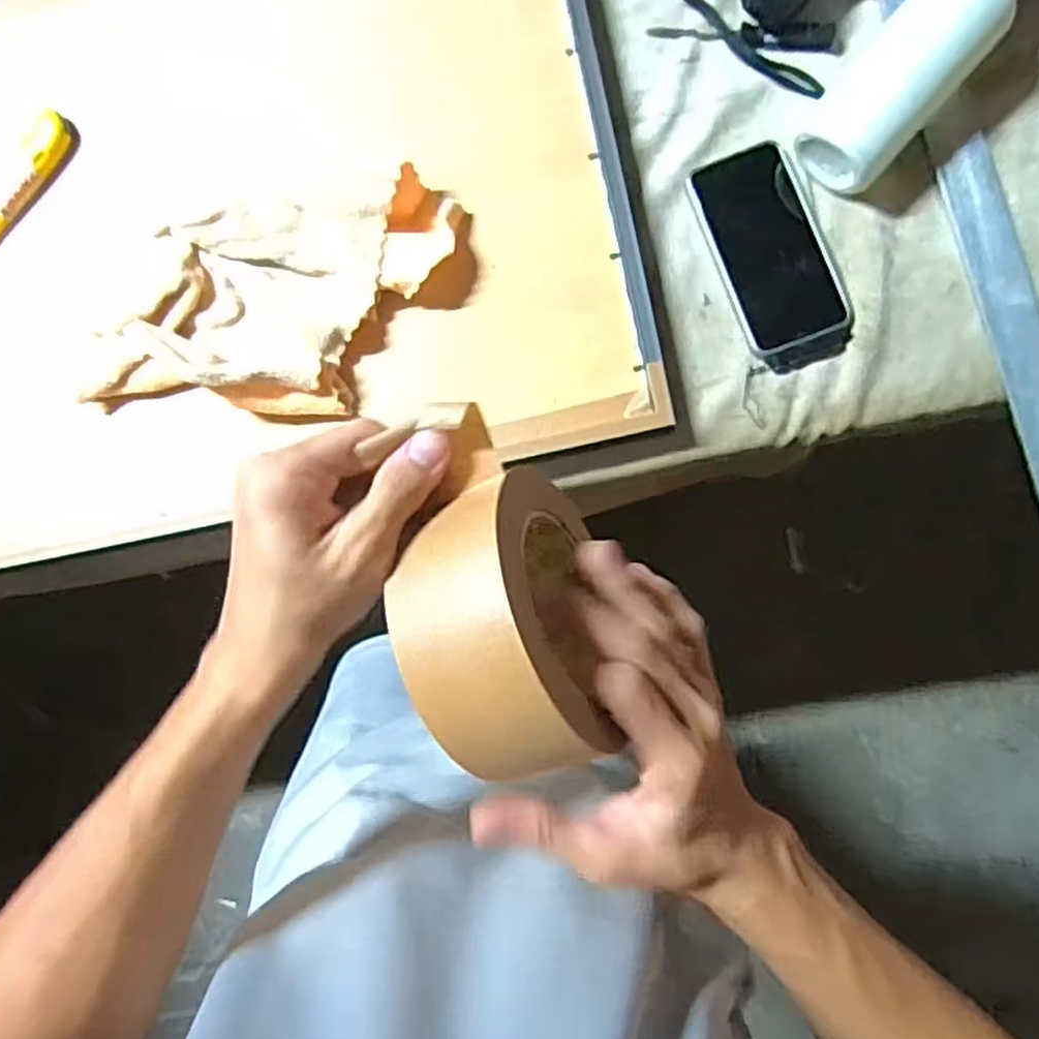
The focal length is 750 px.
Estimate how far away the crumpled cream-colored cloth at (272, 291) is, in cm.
58.8
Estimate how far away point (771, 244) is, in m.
0.573
